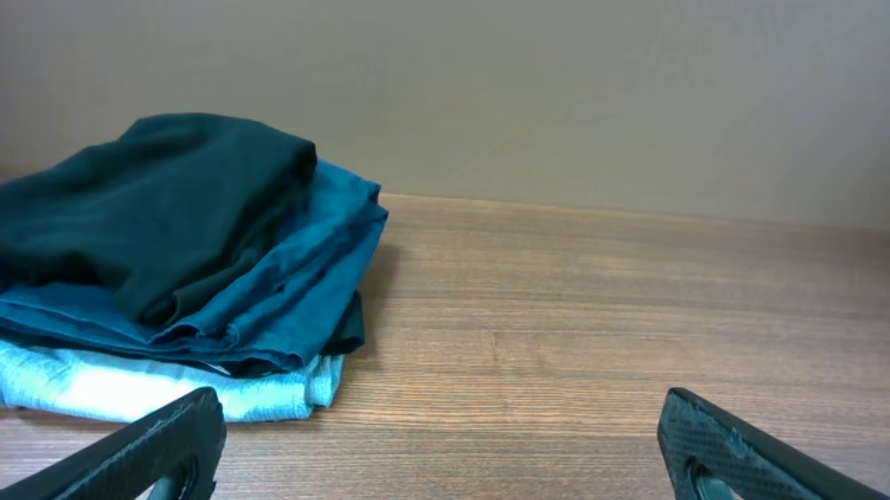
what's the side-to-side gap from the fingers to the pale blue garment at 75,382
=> I'd say 8.9in to the left.
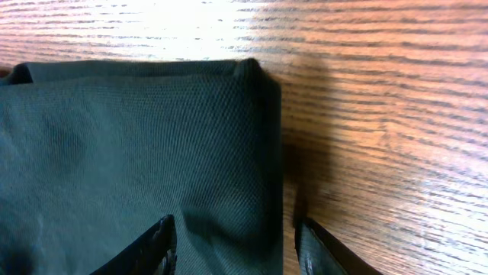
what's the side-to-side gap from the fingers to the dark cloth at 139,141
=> I'd say 1.6in to the left.
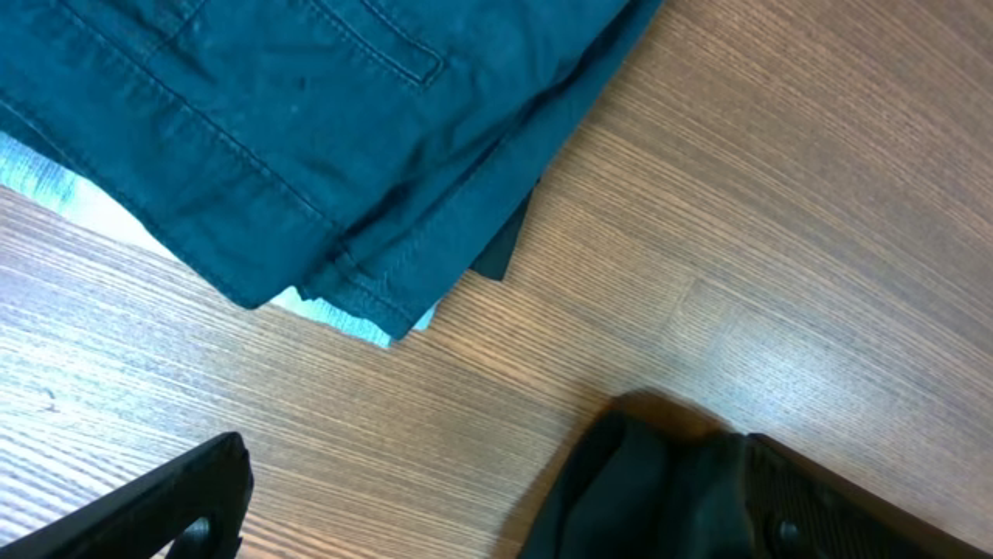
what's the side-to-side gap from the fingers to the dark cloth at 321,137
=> I'd say 2.2in to the left.
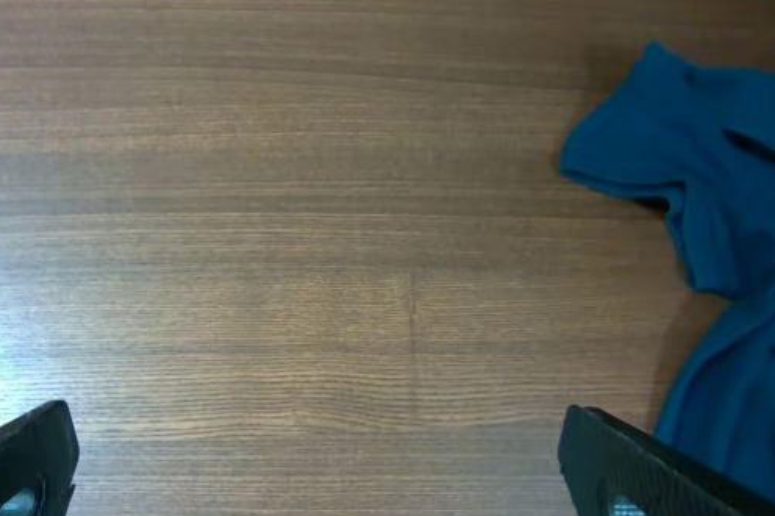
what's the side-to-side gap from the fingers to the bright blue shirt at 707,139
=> I'd say 10.8in to the right.
